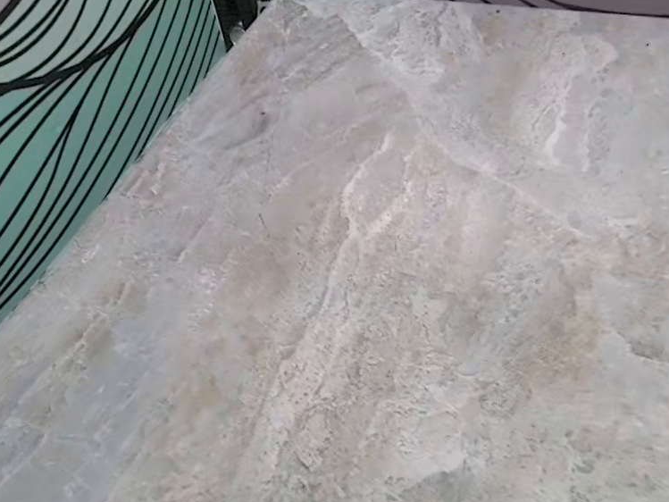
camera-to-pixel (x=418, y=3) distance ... 39.9 centimeters
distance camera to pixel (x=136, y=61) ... 39.7 centimeters
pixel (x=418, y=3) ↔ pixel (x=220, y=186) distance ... 18.5 centimeters
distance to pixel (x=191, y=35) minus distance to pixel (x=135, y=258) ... 17.0 centimeters
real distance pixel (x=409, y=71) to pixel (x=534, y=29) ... 7.9 centimeters
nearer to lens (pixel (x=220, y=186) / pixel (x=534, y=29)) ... pixel (x=220, y=186)
